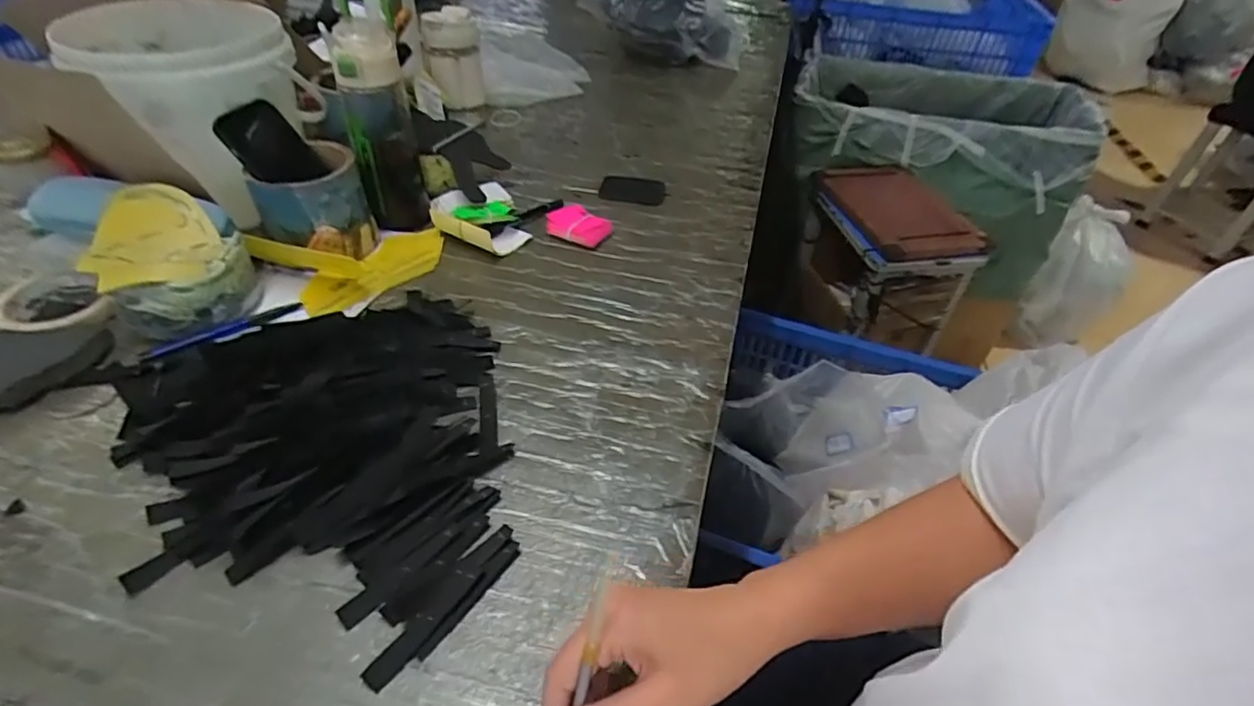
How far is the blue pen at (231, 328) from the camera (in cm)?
57.5
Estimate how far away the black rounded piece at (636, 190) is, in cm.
82.8
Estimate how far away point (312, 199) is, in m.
0.608
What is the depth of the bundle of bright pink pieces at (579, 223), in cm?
74.0
